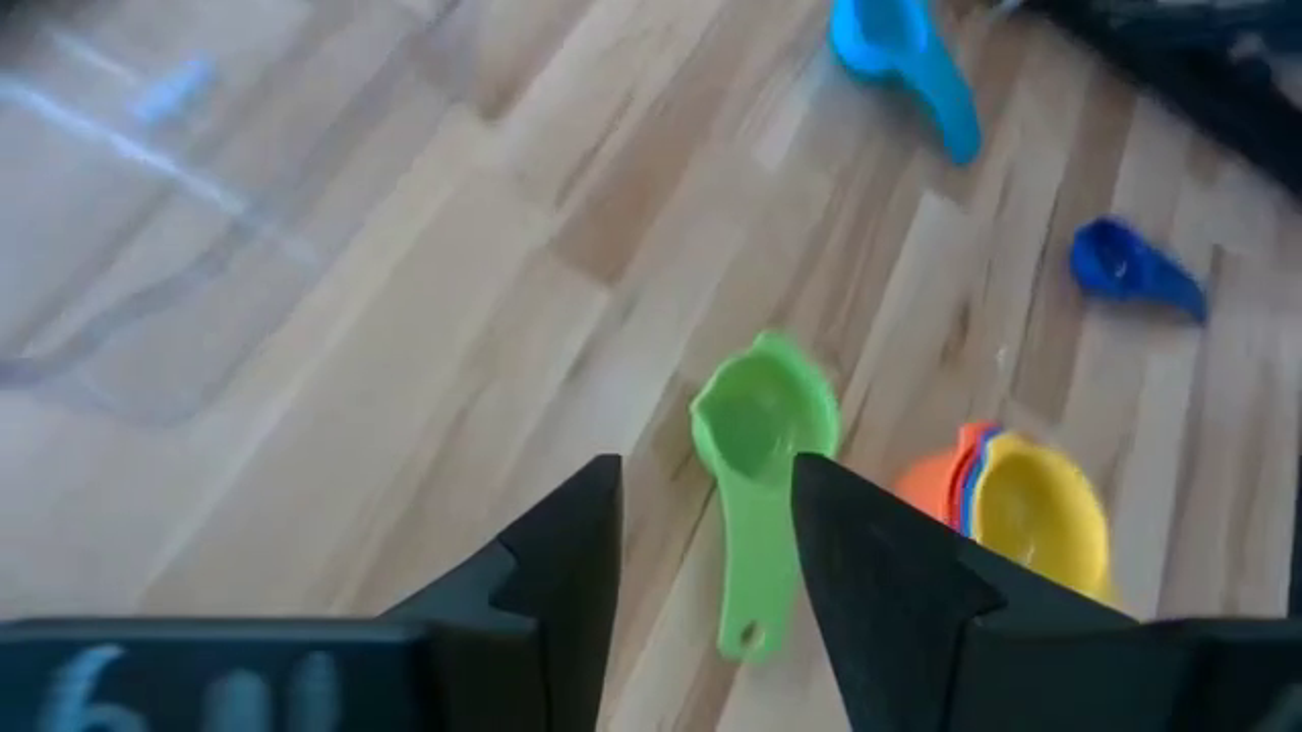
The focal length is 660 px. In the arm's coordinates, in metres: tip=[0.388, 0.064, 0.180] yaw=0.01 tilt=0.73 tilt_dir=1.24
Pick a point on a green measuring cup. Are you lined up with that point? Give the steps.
Green measuring cup: pixel (765, 417)
Spot straight below the gripper: (555, 554)
Error right in the image: about 0.100 m
Error up in the image: about 0.067 m
Image right, in the arm's axes = (cos(yaw), sin(yaw)) = (cos(0.01), sin(0.01)) = (1.000, 0.010)
Image up, in the arm's axes = (-sin(yaw), cos(yaw)) = (-0.010, 1.000)
Move = error right * image right + error up * image up = 0.100 * (1.000, 0.010) + 0.067 * (-0.010, 1.000) = (0.099, 0.068) m
New position = tip + move = (0.388, 0.064) + (0.099, 0.068) = (0.487, 0.132) m
Length of the move = sqrt(0.099^2 + 0.068^2) = 0.120 m
Lined up (within 0.02 m)? 0.120 >= 0.02, so no
